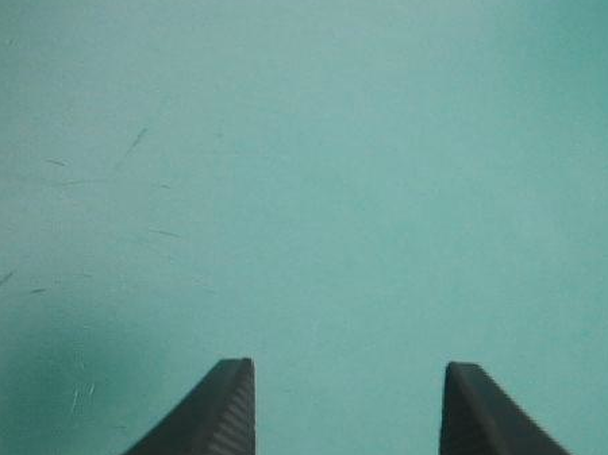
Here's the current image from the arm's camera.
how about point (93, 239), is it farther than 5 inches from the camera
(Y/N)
Y
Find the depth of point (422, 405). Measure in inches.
13.8 inches
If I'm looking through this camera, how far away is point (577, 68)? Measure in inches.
16.4 inches
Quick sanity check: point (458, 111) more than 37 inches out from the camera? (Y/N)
N
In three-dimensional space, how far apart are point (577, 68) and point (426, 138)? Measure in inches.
4.9 inches
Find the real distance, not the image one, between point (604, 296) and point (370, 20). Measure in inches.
8.6 inches
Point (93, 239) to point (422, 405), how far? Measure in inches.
7.3 inches
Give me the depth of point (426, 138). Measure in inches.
14.6 inches
